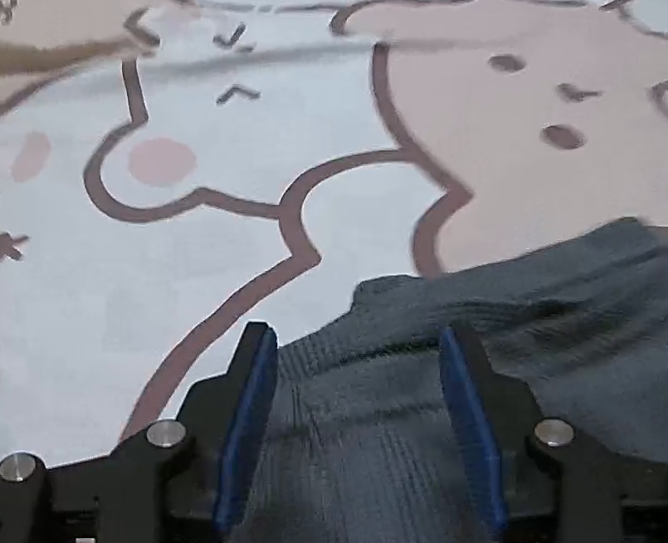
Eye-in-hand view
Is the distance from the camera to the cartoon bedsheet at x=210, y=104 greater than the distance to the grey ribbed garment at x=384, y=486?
Yes.

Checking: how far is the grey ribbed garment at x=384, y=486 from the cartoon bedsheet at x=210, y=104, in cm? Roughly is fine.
26

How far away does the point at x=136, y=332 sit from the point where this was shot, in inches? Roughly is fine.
8

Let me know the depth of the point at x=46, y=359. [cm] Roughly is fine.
20

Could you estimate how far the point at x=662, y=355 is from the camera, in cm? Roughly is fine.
14

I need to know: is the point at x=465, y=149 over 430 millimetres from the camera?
No.

